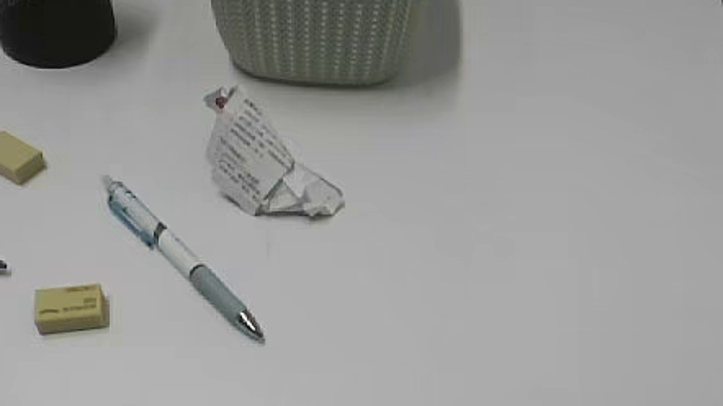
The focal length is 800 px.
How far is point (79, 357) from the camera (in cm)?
39.5
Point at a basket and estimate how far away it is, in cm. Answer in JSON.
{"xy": [301, 18], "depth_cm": 48.6}
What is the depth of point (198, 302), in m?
0.421
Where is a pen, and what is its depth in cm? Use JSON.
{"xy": [123, 203], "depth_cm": 45.0}
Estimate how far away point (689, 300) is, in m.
0.442
